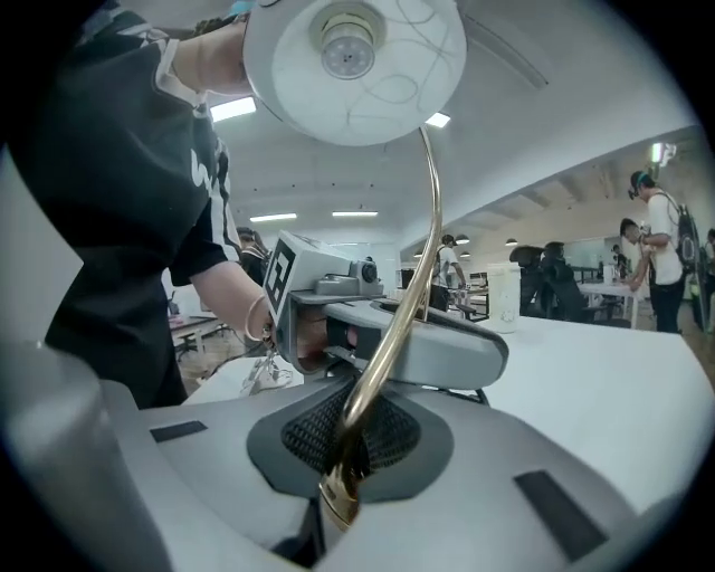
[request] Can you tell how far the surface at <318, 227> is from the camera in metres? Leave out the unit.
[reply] 5.27
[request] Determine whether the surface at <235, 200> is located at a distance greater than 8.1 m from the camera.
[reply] No.
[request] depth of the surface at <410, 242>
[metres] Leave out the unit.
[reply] 5.00
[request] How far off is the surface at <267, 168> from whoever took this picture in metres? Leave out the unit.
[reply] 3.06
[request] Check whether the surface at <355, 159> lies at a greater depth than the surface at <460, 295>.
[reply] Yes.
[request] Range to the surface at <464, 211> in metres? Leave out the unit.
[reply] 2.79
